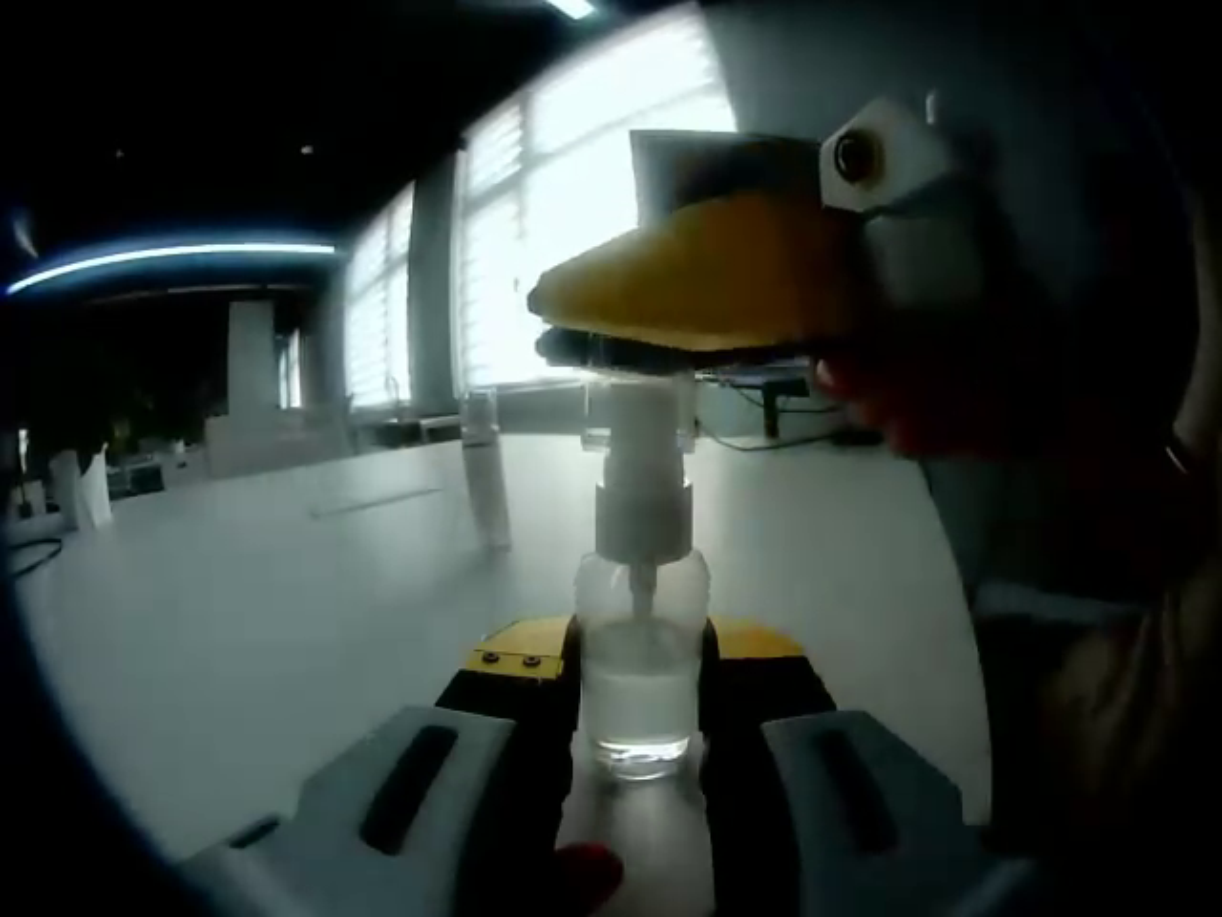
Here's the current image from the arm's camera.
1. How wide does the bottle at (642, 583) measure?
Roughly 0.03m.
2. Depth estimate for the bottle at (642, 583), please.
Approximately 0.09m.
